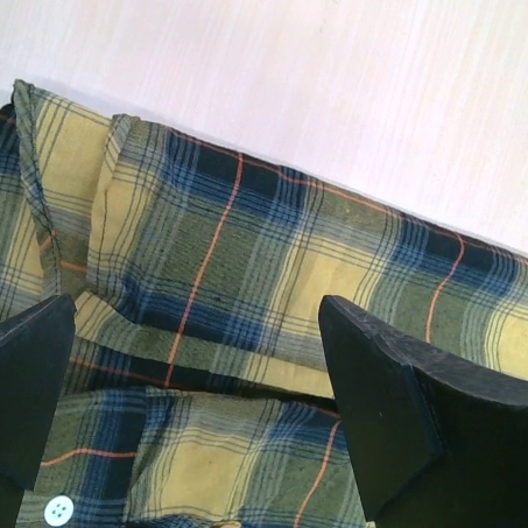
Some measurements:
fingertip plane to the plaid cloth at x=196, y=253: 60 mm.
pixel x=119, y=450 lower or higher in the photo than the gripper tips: Lower.
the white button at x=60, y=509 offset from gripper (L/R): Left by 63 mm.
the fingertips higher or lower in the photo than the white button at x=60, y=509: Higher.
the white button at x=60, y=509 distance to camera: 203 mm.
